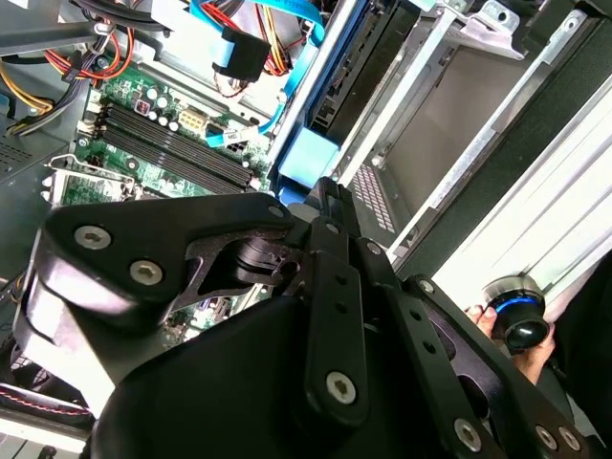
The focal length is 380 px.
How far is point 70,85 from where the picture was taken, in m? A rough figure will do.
Depth: 0.30 metres.
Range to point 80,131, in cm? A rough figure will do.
Its depth is about 31 centimetres.
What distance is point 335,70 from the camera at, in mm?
I'd estimate 173 millimetres.
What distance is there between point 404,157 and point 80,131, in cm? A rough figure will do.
Close to 27 centimetres.
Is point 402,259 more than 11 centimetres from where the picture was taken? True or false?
true
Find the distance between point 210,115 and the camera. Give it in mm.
317 millimetres from the camera.
